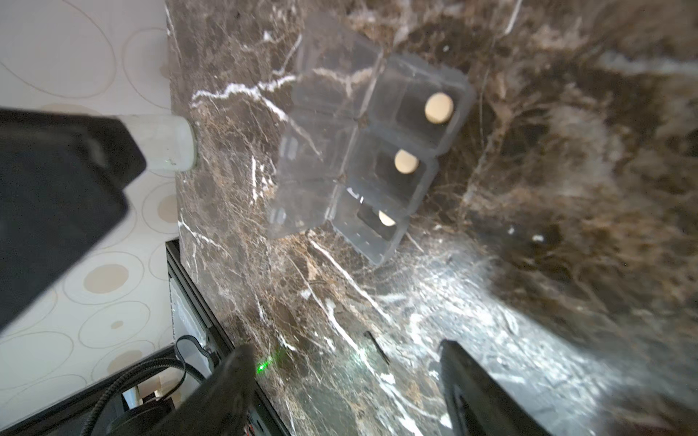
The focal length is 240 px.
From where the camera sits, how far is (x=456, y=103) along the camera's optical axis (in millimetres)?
108

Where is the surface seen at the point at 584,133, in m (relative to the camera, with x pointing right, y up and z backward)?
(0.082, 0.027, -0.084)

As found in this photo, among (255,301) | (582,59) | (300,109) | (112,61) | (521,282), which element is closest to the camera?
(582,59)

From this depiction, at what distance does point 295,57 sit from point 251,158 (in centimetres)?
9.5

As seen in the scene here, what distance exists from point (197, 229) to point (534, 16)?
40.5 centimetres

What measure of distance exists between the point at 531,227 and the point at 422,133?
0.198 feet

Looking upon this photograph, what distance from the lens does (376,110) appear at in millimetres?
134

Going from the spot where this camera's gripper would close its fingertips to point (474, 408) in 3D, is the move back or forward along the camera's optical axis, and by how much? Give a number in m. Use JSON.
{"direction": "back", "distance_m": 0.023}

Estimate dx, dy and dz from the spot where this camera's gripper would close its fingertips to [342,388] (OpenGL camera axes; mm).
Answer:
(-5, -79, -101)

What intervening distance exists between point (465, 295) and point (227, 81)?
0.257m

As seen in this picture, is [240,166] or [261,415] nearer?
[240,166]

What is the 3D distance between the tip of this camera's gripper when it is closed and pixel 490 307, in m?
0.069

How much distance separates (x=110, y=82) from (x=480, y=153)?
1.577 ft

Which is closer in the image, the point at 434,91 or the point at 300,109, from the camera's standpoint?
the point at 434,91

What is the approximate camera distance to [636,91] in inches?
2.96

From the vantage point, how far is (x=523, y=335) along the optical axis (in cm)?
10.6

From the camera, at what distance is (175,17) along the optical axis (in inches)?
11.11

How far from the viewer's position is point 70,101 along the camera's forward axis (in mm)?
324

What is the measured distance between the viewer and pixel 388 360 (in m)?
0.159

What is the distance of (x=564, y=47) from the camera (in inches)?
3.30

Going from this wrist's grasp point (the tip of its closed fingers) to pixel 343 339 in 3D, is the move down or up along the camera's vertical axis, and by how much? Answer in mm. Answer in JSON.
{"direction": "down", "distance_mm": 37}

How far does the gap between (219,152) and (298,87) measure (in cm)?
14.4

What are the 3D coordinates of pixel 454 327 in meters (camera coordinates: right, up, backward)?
(0.055, -0.053, -0.126)

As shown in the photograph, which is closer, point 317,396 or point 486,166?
point 486,166

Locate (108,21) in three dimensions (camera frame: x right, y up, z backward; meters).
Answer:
(-0.314, 0.237, -0.318)

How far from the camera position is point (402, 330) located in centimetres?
14.8

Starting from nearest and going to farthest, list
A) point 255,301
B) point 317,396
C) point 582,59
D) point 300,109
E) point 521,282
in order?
point 582,59 < point 521,282 < point 300,109 < point 317,396 < point 255,301
